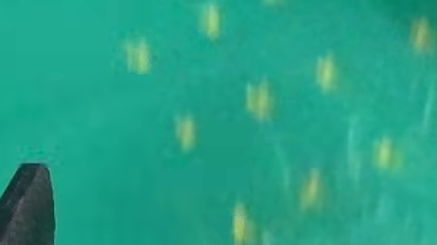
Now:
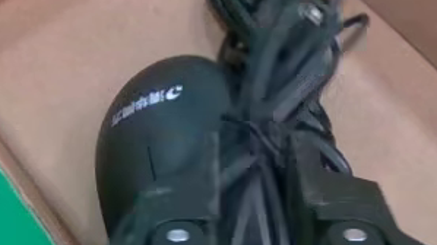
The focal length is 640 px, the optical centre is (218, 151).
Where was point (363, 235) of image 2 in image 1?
on the gripper
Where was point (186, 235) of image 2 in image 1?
on the gripper
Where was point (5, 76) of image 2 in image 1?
out of view
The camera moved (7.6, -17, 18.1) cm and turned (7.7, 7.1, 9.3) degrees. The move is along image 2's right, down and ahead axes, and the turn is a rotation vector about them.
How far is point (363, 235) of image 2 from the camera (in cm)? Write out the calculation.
Match in image 1: it moves with the camera, so can't triangulate
Depth by eye ≈ 11.1 cm
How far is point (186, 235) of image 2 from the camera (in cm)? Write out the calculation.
Match in image 1: it moves with the camera, so can't triangulate
Depth by eye ≈ 11.0 cm
